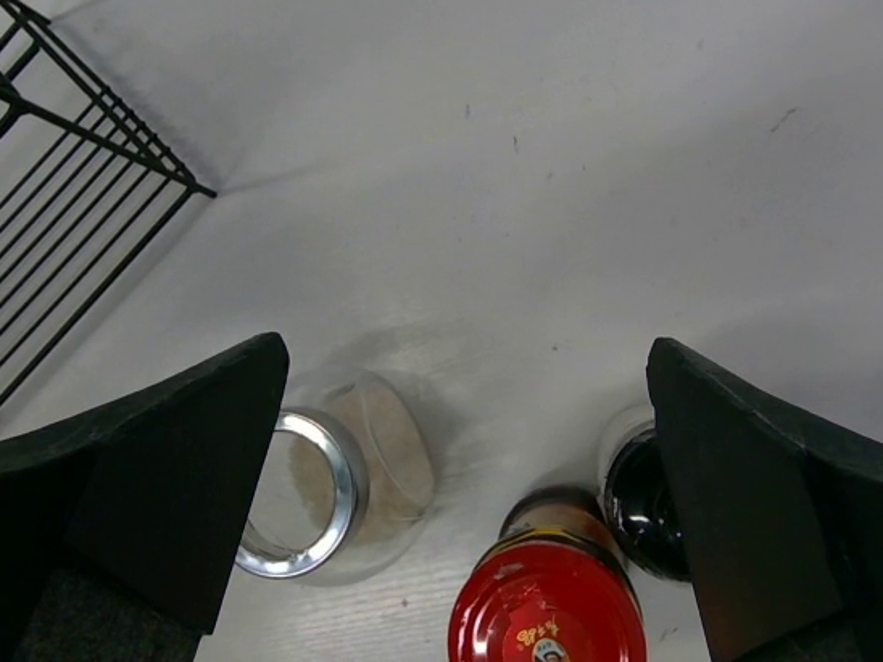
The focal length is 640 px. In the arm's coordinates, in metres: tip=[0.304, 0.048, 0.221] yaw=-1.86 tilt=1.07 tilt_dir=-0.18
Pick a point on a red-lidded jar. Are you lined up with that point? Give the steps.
Red-lidded jar: at (548, 616)
Where the gripper would land if it went straight down: (555, 374)
Gap right in the image ≈ 0.011 m
Gap up in the image ≈ -0.081 m
Image right, in the arm's axes = (cos(yaw), sin(yaw)) = (cos(-1.86), sin(-1.86)) = (-0.285, -0.958)
Image up, in the arm's axes = (-sin(yaw), cos(yaw)) = (0.958, -0.285)
Move = gap right * image right + gap up * image up = 0.011 * (-0.285, -0.958) + (-0.081) * (0.958, -0.285) = (-0.081, 0.013) m
New position = tip + move = (0.304, 0.048) + (-0.081, 0.013) = (0.223, 0.061) m
Distance to move = sqrt((-0.081)^2 + 0.013^2) = 0.082 m
Lined up (within 0.02 m)? 0.082 >= 0.02, so no
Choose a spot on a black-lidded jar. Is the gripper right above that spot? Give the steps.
Black-lidded jar: at (650, 511)
Where the gripper would land if it went straight down: (555, 374)
Gap right in the image ≈ 0.045 m
Gap up in the image ≈ -0.051 m
Image right, in the arm's axes = (cos(yaw), sin(yaw)) = (cos(-1.86), sin(-1.86)) = (-0.285, -0.958)
Image up, in the arm's axes = (-sin(yaw), cos(yaw)) = (0.958, -0.285)
Move = gap right * image right + gap up * image up = 0.045 * (-0.285, -0.958) + (-0.051) * (0.958, -0.285) = (-0.062, -0.029) m
New position = tip + move = (0.304, 0.048) + (-0.062, -0.029) = (0.242, 0.019) m
Distance to move = sqrt((-0.062)^2 + (-0.029)^2) = 0.068 m
Lined up (within 0.02 m)? 0.068 >= 0.02, so no
